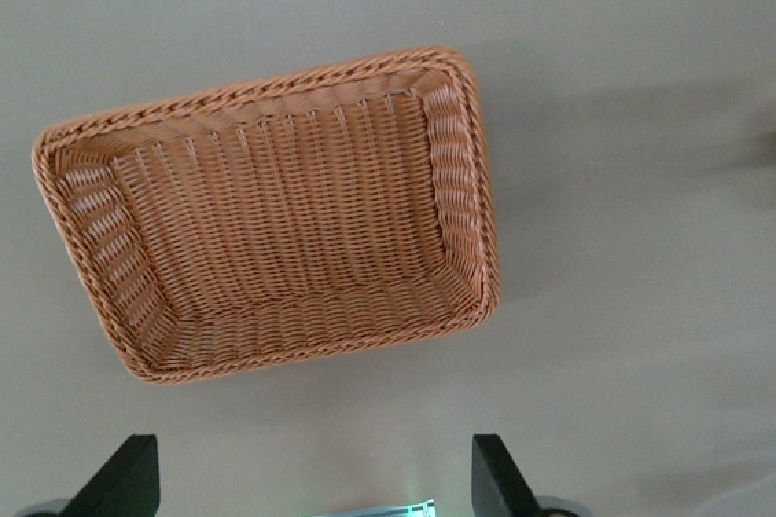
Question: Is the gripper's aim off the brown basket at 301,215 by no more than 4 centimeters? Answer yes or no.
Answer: no

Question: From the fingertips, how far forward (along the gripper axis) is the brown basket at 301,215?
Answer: I'd say 32.9 centimeters.

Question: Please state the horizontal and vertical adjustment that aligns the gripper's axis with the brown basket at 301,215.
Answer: Move the gripper 3.5 centimeters left and 6.1 centimeters up.

